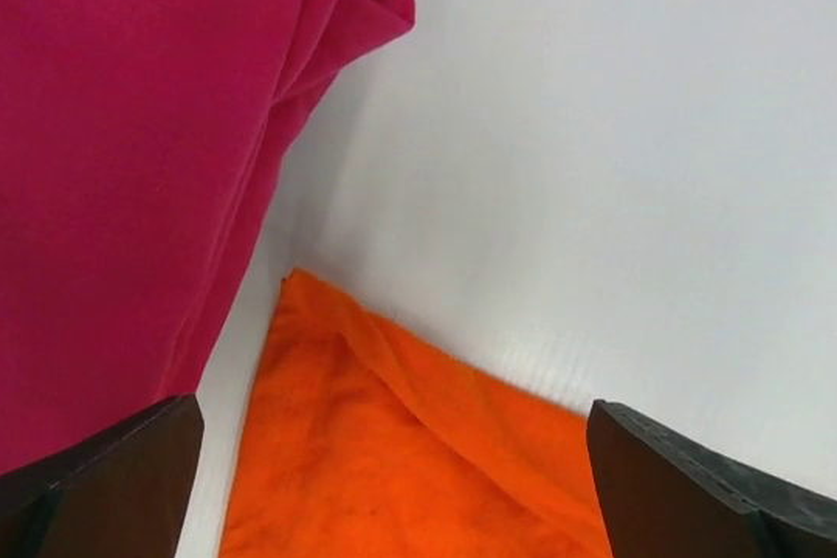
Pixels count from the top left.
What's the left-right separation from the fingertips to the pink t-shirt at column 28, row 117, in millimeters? 73 mm left.
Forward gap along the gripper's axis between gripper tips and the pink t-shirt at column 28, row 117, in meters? 0.038 m.
